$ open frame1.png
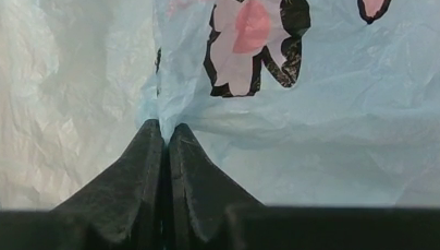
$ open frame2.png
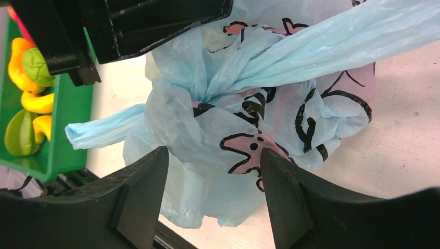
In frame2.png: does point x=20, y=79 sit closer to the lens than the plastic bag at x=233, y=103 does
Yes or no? No.
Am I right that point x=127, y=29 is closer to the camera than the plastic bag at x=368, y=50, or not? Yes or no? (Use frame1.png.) No.
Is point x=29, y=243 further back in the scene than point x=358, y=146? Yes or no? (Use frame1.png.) No.
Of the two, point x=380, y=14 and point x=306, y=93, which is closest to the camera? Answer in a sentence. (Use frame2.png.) From the camera's viewpoint, the closer of point x=380, y=14 and point x=306, y=93 is point x=380, y=14.
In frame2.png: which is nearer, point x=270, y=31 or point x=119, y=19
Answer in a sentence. Weighing point x=270, y=31 against point x=119, y=19 for camera distance, the nearer is point x=119, y=19.
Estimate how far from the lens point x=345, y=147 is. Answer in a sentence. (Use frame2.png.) The camera is separated from point x=345, y=147 by 7.7in.
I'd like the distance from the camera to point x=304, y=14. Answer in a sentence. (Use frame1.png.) The z-distance from the camera to point x=304, y=14 is 6.1in.
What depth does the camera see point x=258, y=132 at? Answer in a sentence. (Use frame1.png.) The scene depth at point x=258, y=132 is 6.0in.
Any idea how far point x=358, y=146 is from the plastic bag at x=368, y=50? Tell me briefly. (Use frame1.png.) Straight-line distance, point x=358, y=146 to the plastic bag at x=368, y=50: 1.5in.
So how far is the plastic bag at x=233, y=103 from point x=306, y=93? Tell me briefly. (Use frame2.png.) Straight-line distance, the plastic bag at x=233, y=103 to point x=306, y=93: 2.1in.
